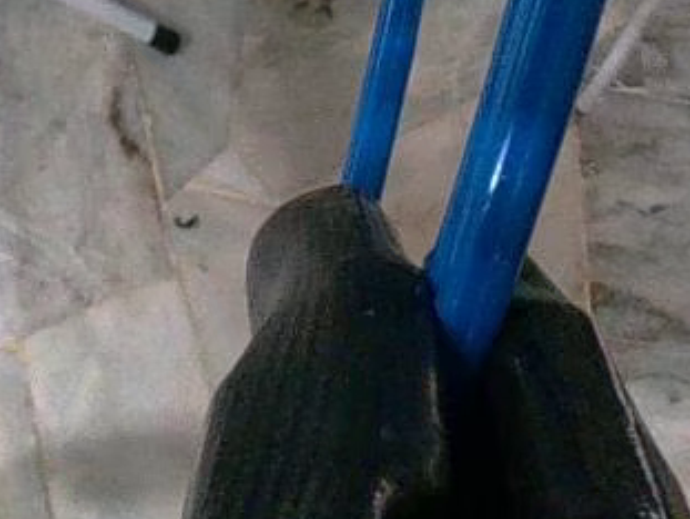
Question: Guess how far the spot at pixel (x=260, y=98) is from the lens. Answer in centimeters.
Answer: Approx. 92.4 centimeters

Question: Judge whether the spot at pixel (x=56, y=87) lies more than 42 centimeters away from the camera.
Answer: Yes

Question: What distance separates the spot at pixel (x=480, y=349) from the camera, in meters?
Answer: Approx. 0.070 meters

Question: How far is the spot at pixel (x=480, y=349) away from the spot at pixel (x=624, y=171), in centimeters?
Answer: Approx. 98.2 centimeters

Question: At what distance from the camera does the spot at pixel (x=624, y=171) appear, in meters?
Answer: Approx. 1.000 meters

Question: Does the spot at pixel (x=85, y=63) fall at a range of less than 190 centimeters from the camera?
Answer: Yes

